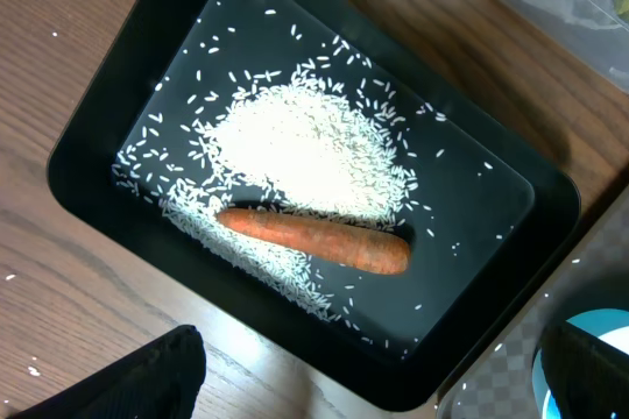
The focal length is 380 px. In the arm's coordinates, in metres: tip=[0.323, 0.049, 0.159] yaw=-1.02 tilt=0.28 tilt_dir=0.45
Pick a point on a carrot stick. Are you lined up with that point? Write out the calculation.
Carrot stick: pixel (370, 250)
Where the gripper would land: (361, 216)
Offset right in the image ≈ 0.006 m
Offset up in the image ≈ -0.019 m
Image right, in the arm's axes = (cos(yaw), sin(yaw)) = (cos(-1.02), sin(-1.02)) = (0.523, -0.852)
Image up, in the arm's axes = (-sin(yaw), cos(yaw)) = (0.852, 0.523)
Move = offset right · image right + offset up · image up = 0.006 · (0.523, -0.852) + (-0.019) · (0.852, 0.523) = (-0.013, -0.015) m
Target = tip + move = (0.323, 0.049) + (-0.013, -0.015) = (0.310, 0.034) m
Length of the move = √((-0.013)² + (-0.015)²) = 0.01985 m
Lined up (within 0.02 m)? 0.01985 < 0.02, so yes
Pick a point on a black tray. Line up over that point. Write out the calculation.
Black tray: pixel (472, 286)
Where the gripper would land: (361, 216)
Offset right in the image ≈ 0.078 m
Offset up in the image ≈ -0.050 m
Image right, in the arm's axes = (cos(yaw), sin(yaw)) = (cos(-1.02), sin(-1.02)) = (0.523, -0.852)
Image up, in the arm's axes = (-sin(yaw), cos(yaw)) = (0.852, 0.523)
Move = offset right · image right + offset up · image up = 0.078 · (0.523, -0.852) + (-0.050) · (0.852, 0.523) = (-0.002, -0.093) m
Target = tip + move = (0.323, 0.049) + (-0.002, -0.093) = (0.321, -0.044) m
Length of the move = √((-0.002)² + (-0.093)²) = 0.093 m
Lined up before moving (within 0.02 m)? 0.093 ≥ 0.02, so no
